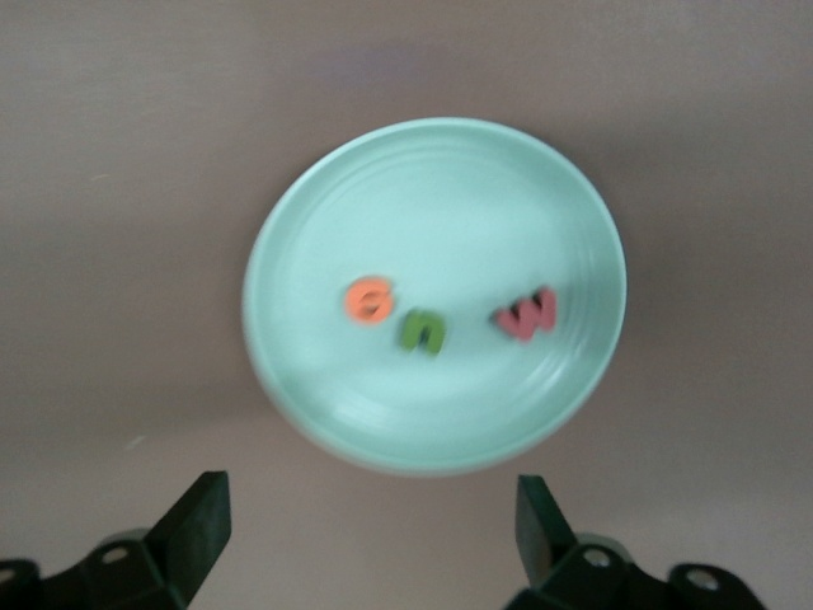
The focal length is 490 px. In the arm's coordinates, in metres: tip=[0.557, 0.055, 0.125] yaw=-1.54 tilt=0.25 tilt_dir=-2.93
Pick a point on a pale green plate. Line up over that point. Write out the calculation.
Pale green plate: at (432, 165)
Where the gripper would land: (378, 334)
Offset right in the picture ≈ 0.030 m
Offset up in the picture ≈ 0.093 m
Picture right, in the arm's axes = (cos(yaw), sin(yaw)) = (cos(-1.54), sin(-1.54)) = (0.031, -1.000)
Picture up, in the arm's axes = (-sin(yaw), cos(yaw)) = (1.000, 0.031)
Move = offset right × picture right + offset up × picture up = 0.030 × (0.031, -1.000) + 0.093 × (1.000, 0.031) = (0.094, -0.027) m
Goal = tip + move = (0.557, 0.055) + (0.094, -0.027) = (0.651, 0.028) m
Distance to move = √(0.094² + (-0.027)²) = 0.098 m
Lined up before moving (within 0.02 m)? 0.098 ≥ 0.02, so no
